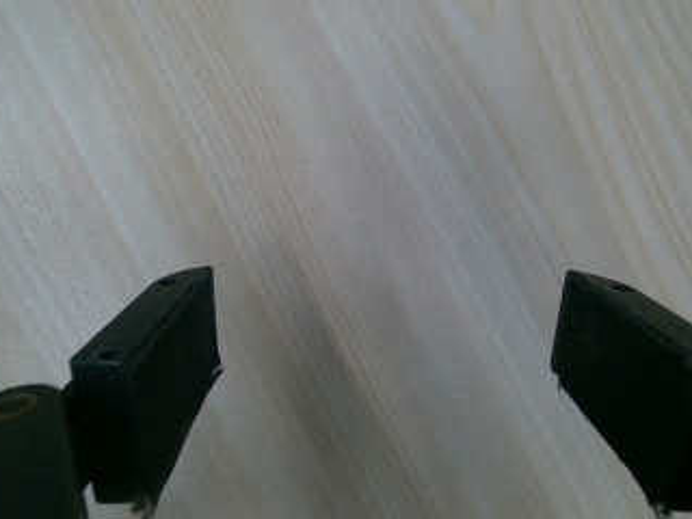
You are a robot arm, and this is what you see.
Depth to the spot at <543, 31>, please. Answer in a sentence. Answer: Measured from the camera, the spot at <543, 31> is 157 millimetres away.
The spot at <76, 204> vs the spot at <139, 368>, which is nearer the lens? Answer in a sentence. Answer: In the depth comparison of the spot at <76, 204> and the spot at <139, 368>, the closer one is the spot at <139, 368>.
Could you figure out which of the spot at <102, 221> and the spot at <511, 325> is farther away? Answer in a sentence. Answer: Of the pair the spot at <102, 221> and the spot at <511, 325>, the one farther out is the spot at <511, 325>.
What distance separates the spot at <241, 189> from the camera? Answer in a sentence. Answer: Measured from the camera, the spot at <241, 189> is 139 millimetres away.
